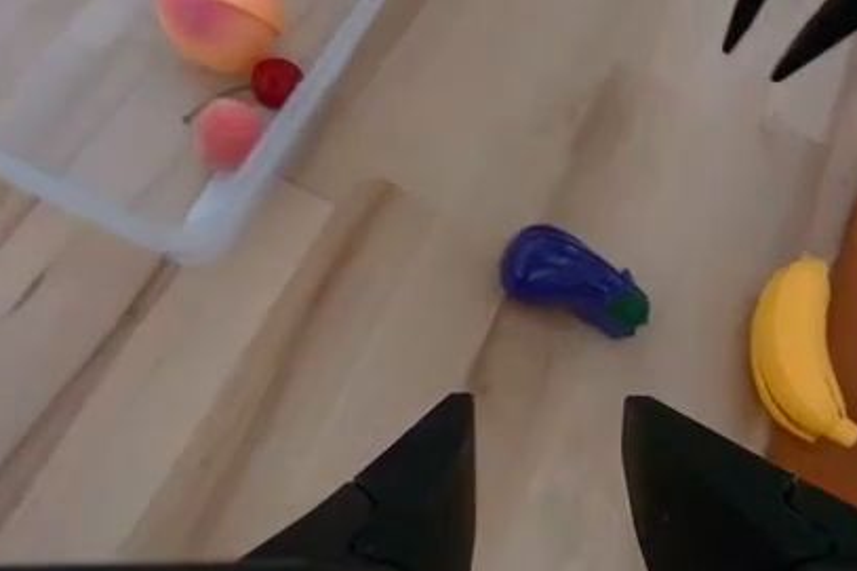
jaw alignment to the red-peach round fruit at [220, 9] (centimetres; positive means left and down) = (13.0, -8.1)
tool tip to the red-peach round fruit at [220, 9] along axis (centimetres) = 22.8
